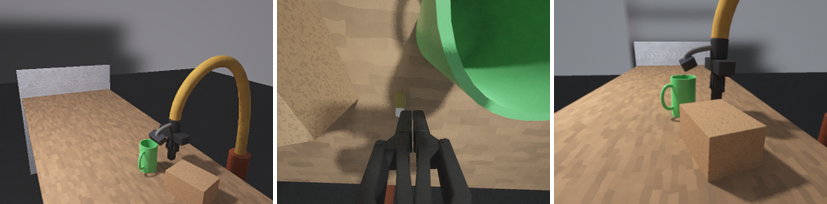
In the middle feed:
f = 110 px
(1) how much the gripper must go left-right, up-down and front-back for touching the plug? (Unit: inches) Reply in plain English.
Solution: 0.6 inches to the left, 0.3 inches up and 1.0 inches forward, gripper frame.
